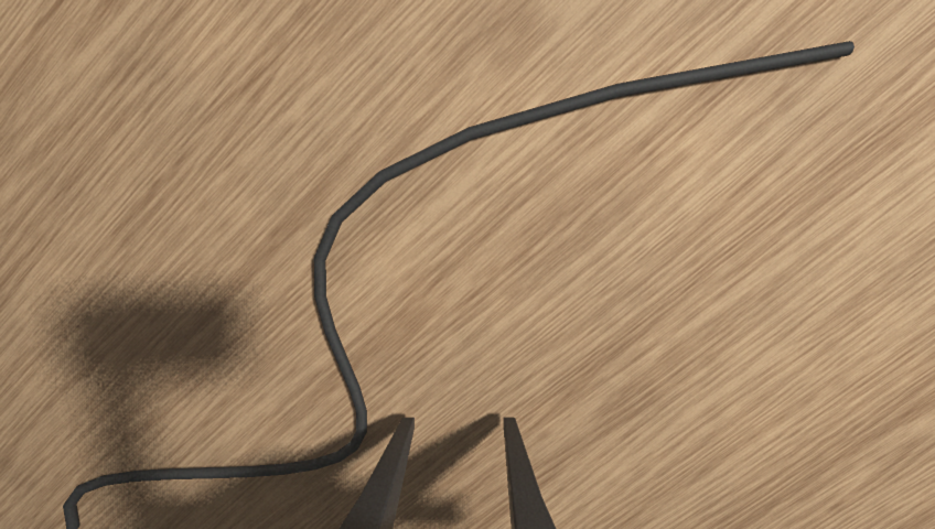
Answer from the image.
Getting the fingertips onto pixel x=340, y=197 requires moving 0.043 m to the left, 0.086 m up and 0.008 m forward.
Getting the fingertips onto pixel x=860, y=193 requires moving 0.142 m to the right, 0.087 m up and 0.009 m forward.
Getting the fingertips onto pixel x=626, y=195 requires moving 0.060 m to the right, 0.087 m up and 0.009 m forward.
